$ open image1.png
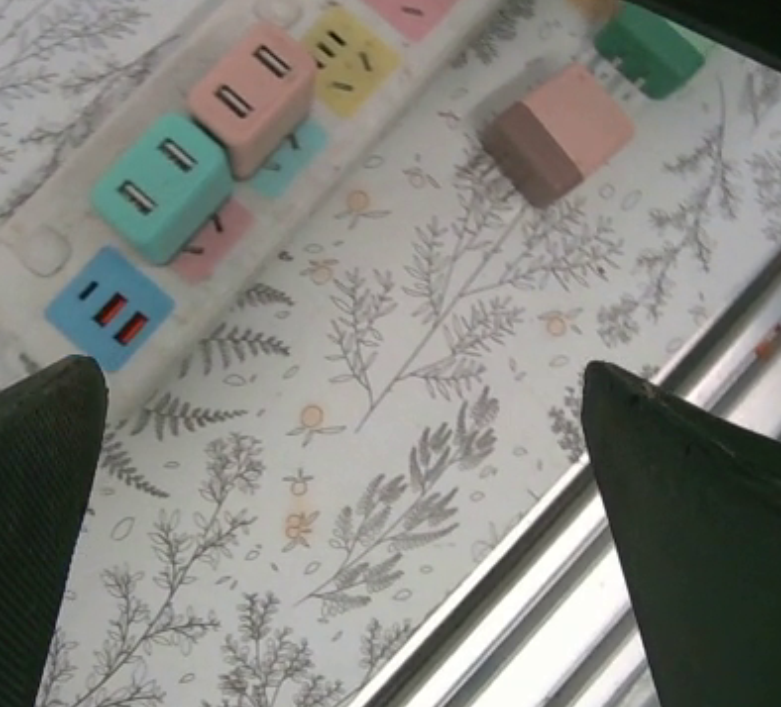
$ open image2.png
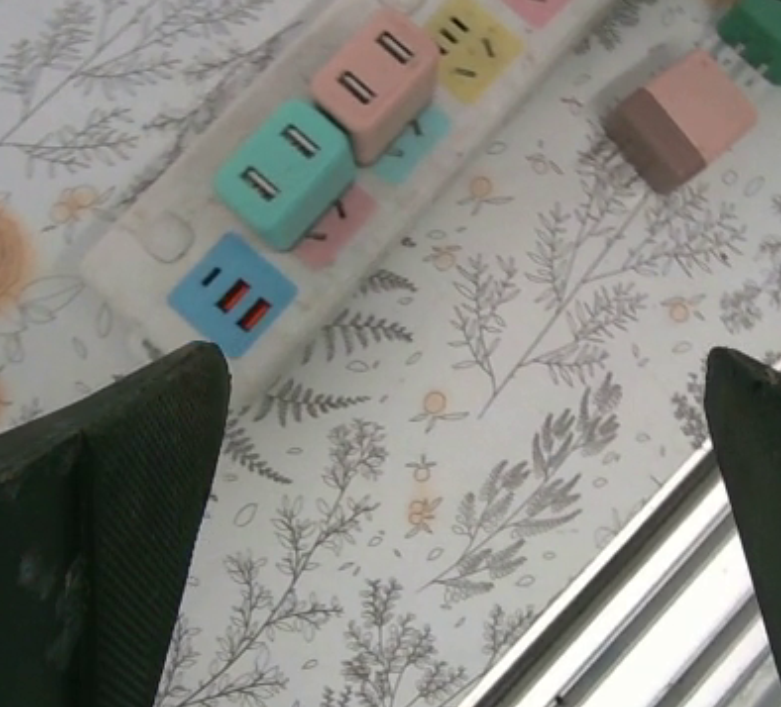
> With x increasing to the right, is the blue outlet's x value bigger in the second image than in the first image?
yes
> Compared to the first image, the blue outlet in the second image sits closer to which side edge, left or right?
right
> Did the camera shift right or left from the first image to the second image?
left
